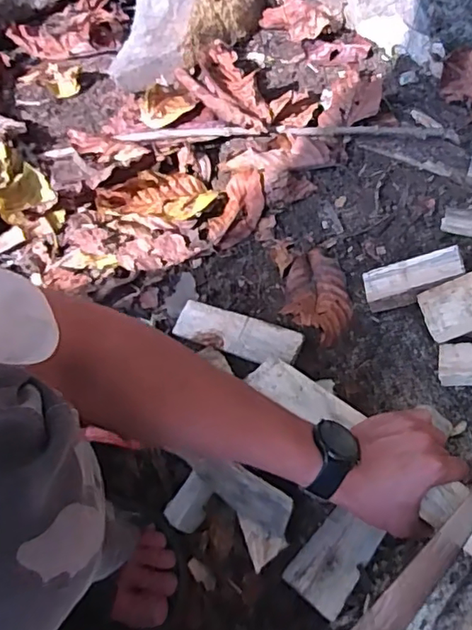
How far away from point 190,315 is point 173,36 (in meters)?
0.483

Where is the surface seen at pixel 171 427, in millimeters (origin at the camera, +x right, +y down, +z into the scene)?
(-40, 79, 407)

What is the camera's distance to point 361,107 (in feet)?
2.416

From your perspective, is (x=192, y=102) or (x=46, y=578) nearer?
(x=46, y=578)

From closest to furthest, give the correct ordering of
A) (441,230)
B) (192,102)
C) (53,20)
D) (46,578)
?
(46,578), (441,230), (192,102), (53,20)

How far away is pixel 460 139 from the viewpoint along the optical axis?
0.684 m

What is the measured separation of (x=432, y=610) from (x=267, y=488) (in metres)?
0.179

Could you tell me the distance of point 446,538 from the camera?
0.388 m

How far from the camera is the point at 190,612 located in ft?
1.742

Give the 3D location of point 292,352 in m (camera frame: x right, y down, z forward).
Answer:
(0.070, 0.040, 0.605)

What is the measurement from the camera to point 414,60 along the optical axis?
0.773m

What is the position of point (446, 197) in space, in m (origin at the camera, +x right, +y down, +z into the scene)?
(0.281, -0.157, 0.664)

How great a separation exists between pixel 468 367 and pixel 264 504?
0.811 feet

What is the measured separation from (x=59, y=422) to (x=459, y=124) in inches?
27.12

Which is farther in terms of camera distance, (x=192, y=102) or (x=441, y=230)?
(x=192, y=102)

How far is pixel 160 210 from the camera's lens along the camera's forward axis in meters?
0.767

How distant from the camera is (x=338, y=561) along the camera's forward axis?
491 mm

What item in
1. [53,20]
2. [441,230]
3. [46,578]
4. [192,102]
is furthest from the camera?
[53,20]

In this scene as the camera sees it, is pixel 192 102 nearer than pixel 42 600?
No

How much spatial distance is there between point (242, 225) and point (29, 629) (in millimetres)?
595

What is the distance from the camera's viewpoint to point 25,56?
3.443 feet

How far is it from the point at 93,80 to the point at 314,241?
523mm

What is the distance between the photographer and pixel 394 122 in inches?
28.53
